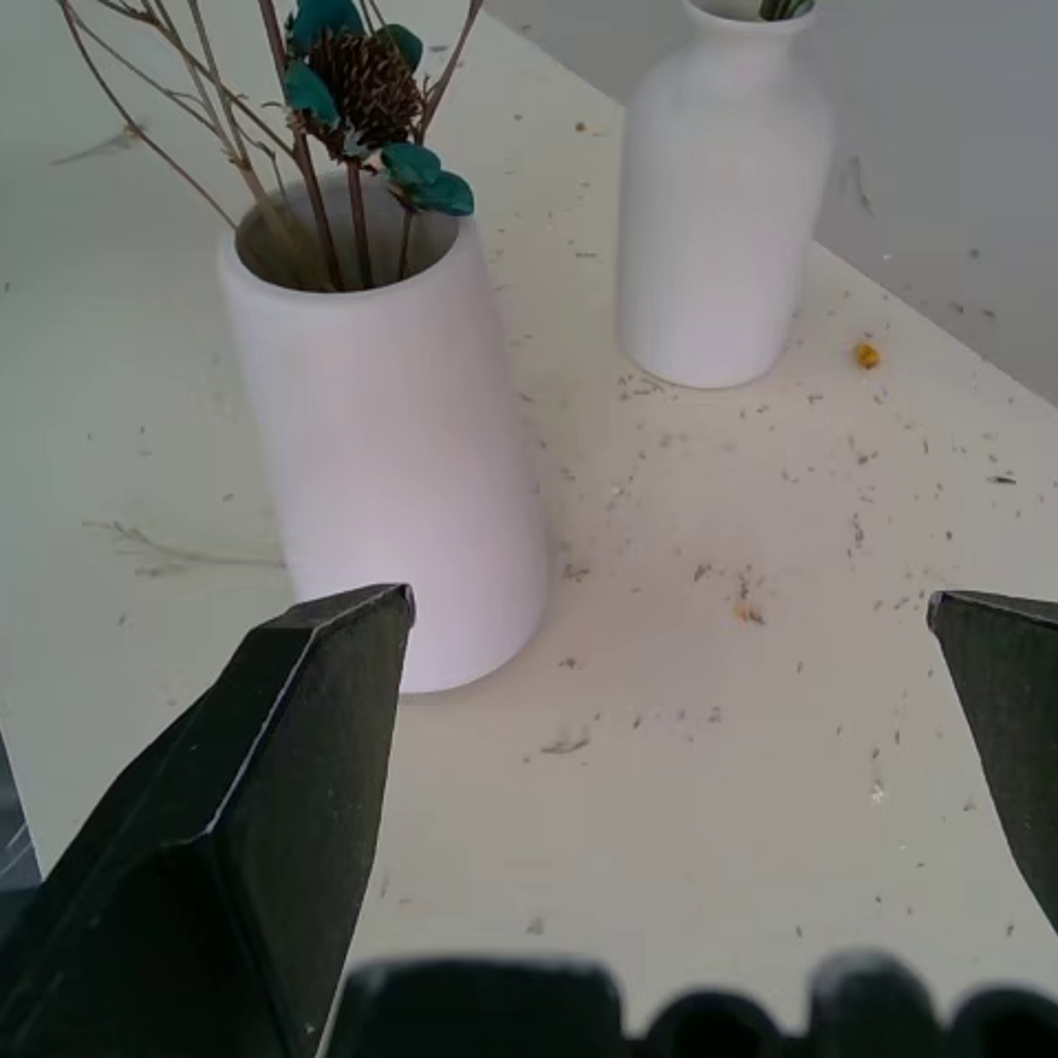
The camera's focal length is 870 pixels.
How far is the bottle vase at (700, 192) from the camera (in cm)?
33.4
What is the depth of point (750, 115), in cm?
29.9
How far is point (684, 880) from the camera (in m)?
0.25
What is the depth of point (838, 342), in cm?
41.1
